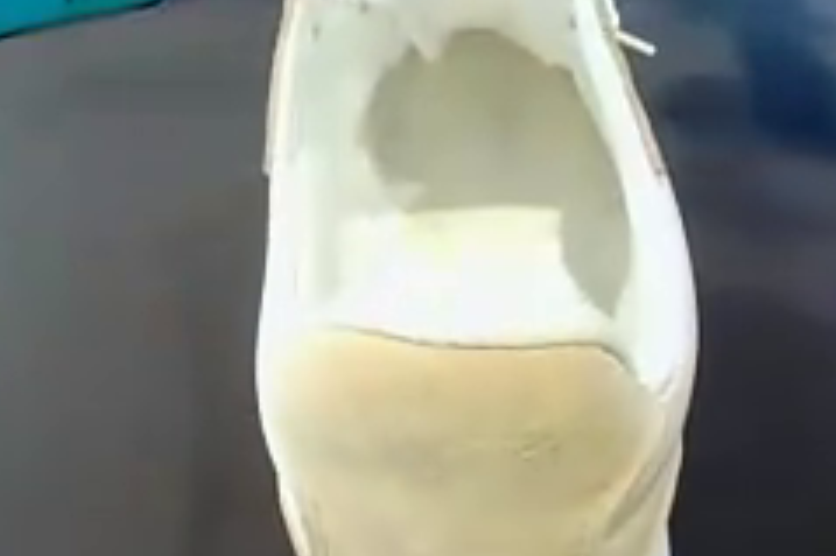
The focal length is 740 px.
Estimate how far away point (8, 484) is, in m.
0.199
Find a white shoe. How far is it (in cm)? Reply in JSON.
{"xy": [473, 358], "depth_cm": 8.1}
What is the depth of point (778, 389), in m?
0.225
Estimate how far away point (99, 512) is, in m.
0.196
